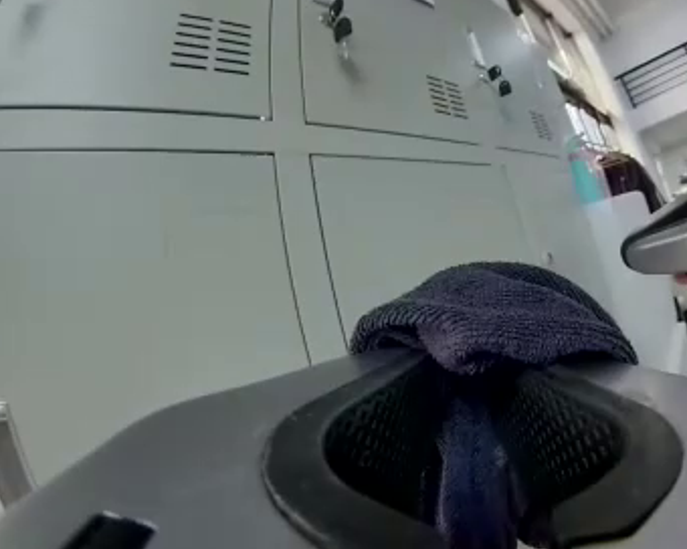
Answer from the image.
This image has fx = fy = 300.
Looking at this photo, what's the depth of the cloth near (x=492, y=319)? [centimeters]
About 8.3 cm.
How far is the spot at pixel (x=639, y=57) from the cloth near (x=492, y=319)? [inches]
~255.0 in
